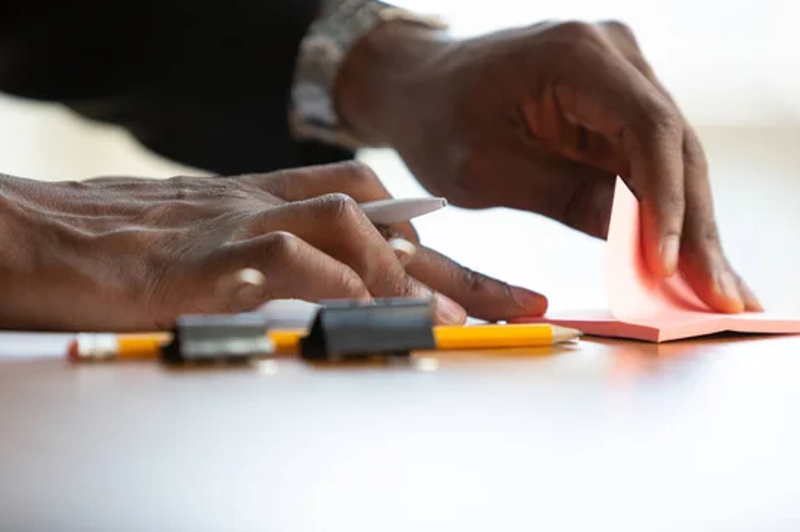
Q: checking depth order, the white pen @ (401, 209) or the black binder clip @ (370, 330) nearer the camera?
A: The black binder clip is in front.
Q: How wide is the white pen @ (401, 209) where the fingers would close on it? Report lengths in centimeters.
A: I'd estimate 0.8 cm.
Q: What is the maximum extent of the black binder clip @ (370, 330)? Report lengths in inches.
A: Roughly 1.6 in at its longest.
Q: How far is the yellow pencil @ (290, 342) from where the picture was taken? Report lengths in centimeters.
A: About 49.1 cm.
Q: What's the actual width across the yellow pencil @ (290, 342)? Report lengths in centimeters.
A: My estimate is 0.7 cm.
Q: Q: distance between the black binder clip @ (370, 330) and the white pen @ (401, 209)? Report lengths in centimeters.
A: approx 13.7 cm
